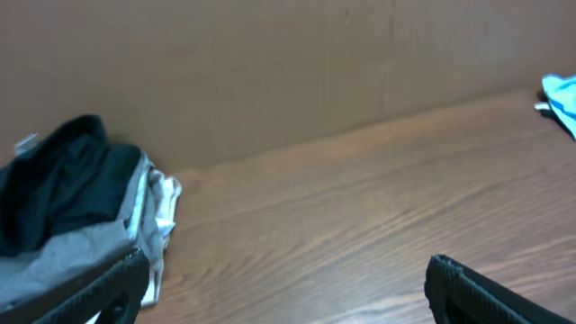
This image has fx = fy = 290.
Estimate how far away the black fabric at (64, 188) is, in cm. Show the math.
True size ≈ 12.7 cm
Edges: (45, 139), (79, 227)
Size in pixels = √((79 − 45)² + (227 − 139)²) = 94 px
Depth = focal length × true size / size in pixels = 290 × 12.7 / 94 = 39.2 cm
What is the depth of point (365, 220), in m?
0.468
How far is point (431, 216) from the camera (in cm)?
46.1
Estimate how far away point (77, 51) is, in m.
0.421
